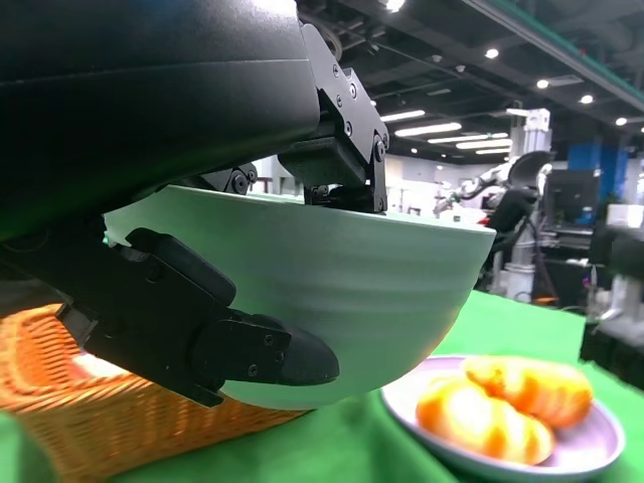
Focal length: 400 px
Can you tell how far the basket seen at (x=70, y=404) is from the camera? Around 0.221 metres.
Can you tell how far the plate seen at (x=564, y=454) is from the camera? Around 0.320 metres.
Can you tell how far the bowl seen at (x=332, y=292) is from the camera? Around 0.115 metres.
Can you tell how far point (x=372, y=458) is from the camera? Around 0.308 metres.
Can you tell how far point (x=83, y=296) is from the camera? Around 0.063 metres.
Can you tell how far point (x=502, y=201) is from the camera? Around 1.969 metres.
